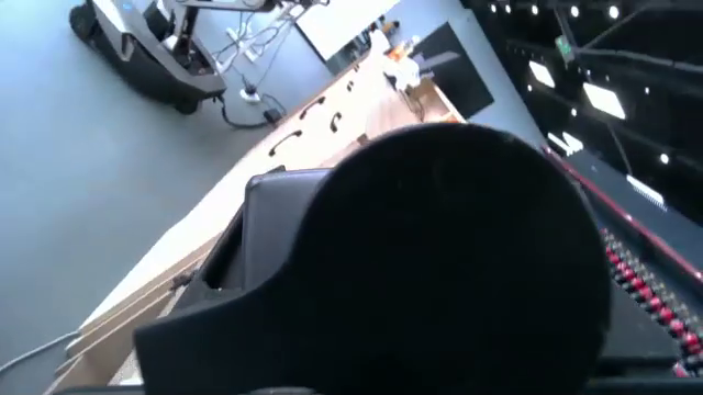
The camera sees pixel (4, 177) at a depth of 93.4 cm.
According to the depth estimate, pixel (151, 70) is 149.3 cm from the camera.
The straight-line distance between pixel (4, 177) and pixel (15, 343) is 44.5 cm.
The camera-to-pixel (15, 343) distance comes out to 78.2 cm.
